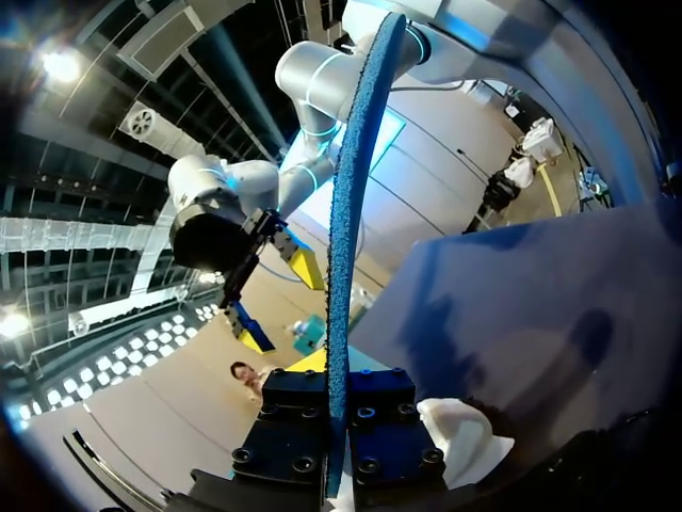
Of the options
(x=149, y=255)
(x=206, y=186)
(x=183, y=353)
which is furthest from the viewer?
(x=149, y=255)

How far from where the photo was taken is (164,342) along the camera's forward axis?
473.4 centimetres

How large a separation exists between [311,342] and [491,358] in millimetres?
1738

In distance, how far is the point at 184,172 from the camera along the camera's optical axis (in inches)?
11.34

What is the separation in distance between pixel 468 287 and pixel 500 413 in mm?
295

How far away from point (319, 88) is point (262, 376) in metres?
2.12

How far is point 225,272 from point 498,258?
1.562 feet

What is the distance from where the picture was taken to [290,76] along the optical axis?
280 mm

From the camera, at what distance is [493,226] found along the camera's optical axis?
1.76 meters

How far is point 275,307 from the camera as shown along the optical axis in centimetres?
250.9

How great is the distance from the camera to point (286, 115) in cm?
522.7

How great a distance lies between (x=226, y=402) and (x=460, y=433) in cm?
237.2

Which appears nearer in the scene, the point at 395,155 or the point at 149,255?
the point at 395,155

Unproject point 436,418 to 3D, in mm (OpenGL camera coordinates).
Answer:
(83, -133, -144)

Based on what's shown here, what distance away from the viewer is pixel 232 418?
1.60 metres

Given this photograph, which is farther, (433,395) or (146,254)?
(146,254)

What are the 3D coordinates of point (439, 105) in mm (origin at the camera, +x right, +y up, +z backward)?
(1089, 1693, -1831)

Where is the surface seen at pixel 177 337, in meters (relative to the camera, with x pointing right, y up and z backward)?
(-4.874, -2.295, -5.241)

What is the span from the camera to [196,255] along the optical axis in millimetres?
206

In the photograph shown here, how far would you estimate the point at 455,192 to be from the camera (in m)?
2.02

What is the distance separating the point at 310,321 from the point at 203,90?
5.20 meters

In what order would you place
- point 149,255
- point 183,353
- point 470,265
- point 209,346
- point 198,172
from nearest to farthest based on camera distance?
point 198,172, point 470,265, point 183,353, point 209,346, point 149,255

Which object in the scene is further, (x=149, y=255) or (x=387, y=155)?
(x=149, y=255)
